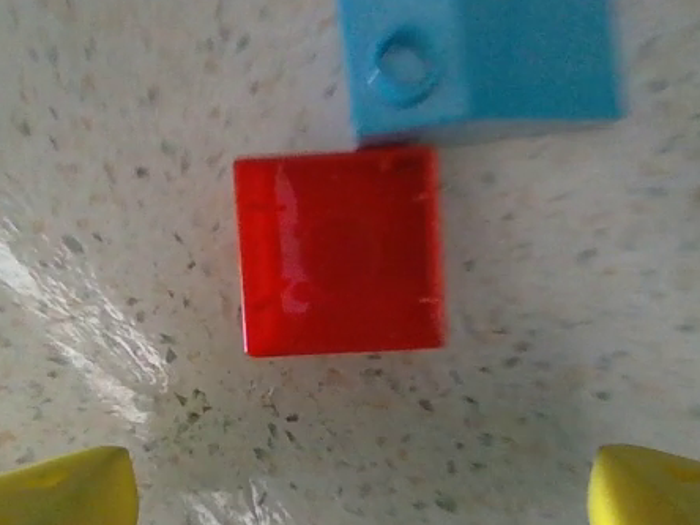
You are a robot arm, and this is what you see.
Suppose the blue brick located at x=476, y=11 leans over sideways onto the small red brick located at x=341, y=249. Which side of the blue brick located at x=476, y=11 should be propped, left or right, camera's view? Left.
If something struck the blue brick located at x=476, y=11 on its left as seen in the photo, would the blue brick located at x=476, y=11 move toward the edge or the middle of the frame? The edge.
